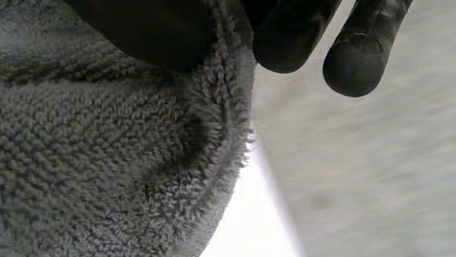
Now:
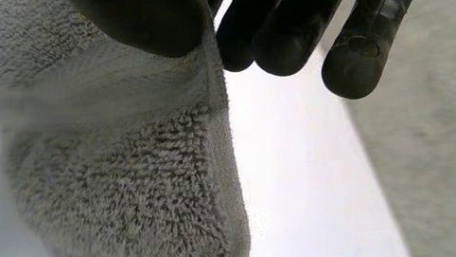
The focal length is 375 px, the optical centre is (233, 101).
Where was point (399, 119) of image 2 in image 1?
out of view
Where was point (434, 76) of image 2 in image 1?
out of view
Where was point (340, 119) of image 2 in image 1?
out of view
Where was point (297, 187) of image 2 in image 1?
out of view
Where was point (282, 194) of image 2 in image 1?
out of view
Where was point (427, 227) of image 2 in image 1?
out of view
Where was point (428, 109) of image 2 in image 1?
out of view
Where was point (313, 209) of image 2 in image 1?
out of view
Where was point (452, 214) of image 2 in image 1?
out of view
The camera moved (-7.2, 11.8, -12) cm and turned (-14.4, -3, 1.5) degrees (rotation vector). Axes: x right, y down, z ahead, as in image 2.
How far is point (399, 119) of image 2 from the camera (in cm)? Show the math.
In image 1: out of view, so can't triangulate
Depth ≈ 68.3 cm
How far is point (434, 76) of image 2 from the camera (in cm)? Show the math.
In image 1: out of view, so can't triangulate
Depth ≈ 63.9 cm
